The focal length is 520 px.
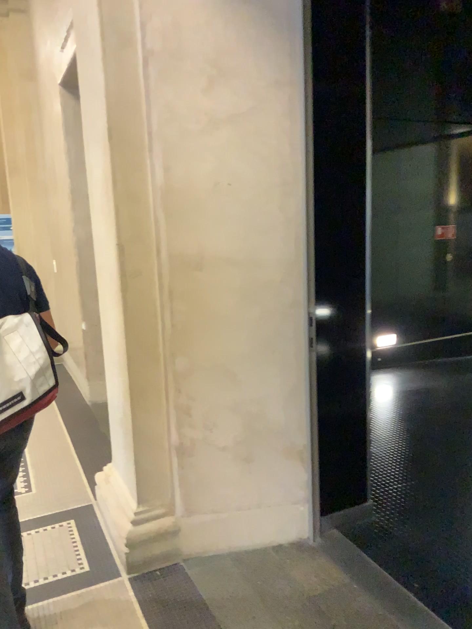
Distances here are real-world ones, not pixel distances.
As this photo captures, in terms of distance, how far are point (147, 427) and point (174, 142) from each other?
1.27 m

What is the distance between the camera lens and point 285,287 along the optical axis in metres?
2.36

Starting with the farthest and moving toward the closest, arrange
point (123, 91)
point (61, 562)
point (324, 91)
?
point (61, 562), point (324, 91), point (123, 91)

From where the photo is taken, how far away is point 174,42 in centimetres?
212

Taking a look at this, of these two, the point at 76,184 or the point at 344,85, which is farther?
the point at 76,184

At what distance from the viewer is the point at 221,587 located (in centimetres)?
225

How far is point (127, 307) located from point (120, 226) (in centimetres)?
36

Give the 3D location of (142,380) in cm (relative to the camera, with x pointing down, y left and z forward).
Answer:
(31, 43, 239)

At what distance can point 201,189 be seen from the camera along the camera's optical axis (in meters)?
2.23

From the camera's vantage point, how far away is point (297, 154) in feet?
7.44

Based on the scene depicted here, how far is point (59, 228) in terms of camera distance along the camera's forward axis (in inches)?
183

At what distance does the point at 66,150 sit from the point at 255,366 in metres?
3.00

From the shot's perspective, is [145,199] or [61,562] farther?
[61,562]

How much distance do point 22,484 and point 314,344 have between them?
6.18ft

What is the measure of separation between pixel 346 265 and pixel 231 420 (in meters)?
0.90

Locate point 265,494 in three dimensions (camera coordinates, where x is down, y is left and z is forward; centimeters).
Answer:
(87, -14, 251)

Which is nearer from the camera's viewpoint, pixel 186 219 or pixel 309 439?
pixel 186 219

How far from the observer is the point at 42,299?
1849mm

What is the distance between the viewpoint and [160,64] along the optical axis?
214 centimetres

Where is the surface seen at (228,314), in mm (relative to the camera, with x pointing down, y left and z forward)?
(8, 37, 2340)

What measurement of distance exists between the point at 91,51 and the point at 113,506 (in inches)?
85.7

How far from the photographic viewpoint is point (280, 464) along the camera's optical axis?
8.18 feet

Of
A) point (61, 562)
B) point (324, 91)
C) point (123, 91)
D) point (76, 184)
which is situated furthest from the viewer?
point (76, 184)
